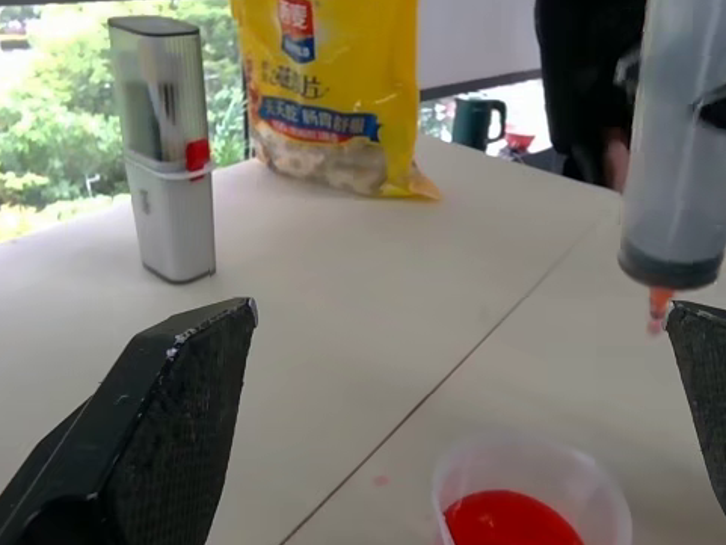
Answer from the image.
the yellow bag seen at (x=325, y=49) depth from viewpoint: 580mm
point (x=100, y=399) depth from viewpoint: 69mm
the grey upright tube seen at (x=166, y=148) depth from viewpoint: 440mm
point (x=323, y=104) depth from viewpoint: 605mm
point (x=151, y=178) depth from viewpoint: 452mm
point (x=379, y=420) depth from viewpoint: 366mm
